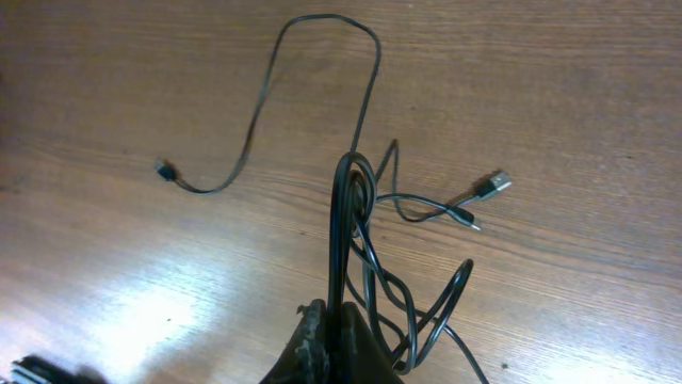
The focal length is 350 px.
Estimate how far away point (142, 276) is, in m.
0.46
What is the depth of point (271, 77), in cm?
38.8
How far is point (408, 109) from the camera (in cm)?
33.6
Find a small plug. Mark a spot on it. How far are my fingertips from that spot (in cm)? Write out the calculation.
Where the fingertips would meet: pixel (337, 318), depth ≈ 9.5 cm
Small plug: pixel (493, 186), depth ≈ 30.9 cm
Ahead = object depth - fingertip depth = 30.9 - 9.5 = 21.4 cm
Right of the fingertips ≈ 14.0 cm
Down from the fingertips ≈ -3.9 cm
Total distance = √(ahead² + right² + down²) = √(21.4² + 14.0² + (-3.9)²) = 25.9 cm
